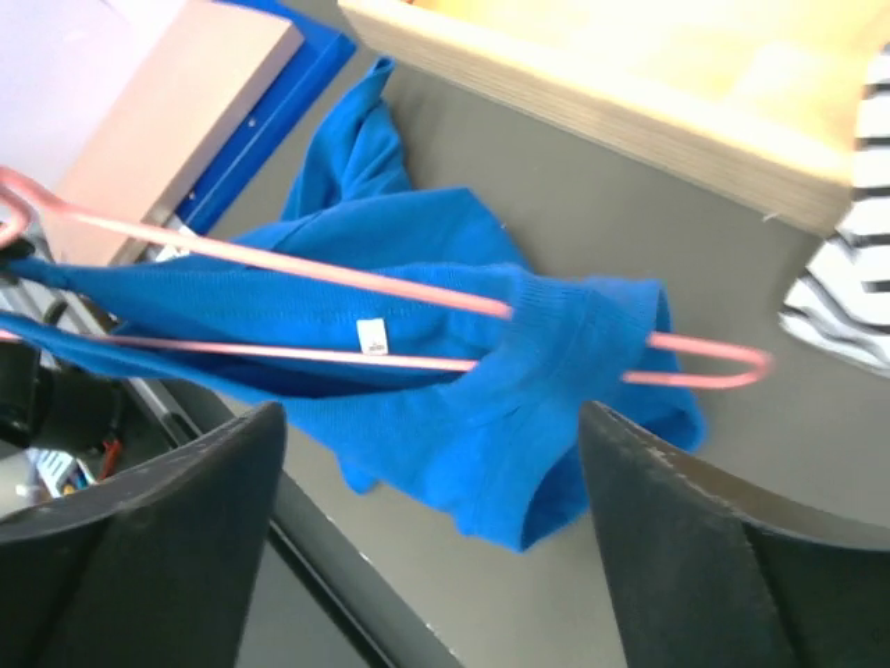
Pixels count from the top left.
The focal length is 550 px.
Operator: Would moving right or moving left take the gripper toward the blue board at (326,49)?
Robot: Left
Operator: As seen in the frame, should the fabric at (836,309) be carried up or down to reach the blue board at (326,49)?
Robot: Up
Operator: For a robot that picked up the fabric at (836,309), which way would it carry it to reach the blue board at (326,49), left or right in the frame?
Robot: Left
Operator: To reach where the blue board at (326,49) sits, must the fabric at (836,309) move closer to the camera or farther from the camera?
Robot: Farther
